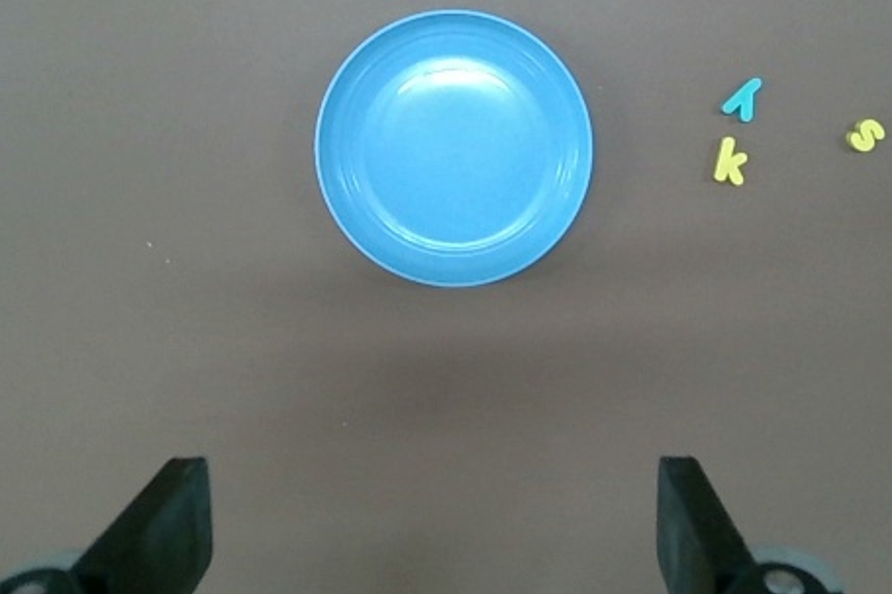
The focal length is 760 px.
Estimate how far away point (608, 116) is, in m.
0.562
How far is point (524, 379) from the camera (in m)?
0.585
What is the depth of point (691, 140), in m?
0.565
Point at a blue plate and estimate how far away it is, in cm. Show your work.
Position in the image: (453, 128)
Edge pixels: (316, 148), (591, 148)
Apparent size = 591 − 316 = 275 px
Physical size ≈ 19.5 cm
Depth = focal length × physical size ÷ apparent size = 760 × 19.5 ÷ 275 = 53.9 cm
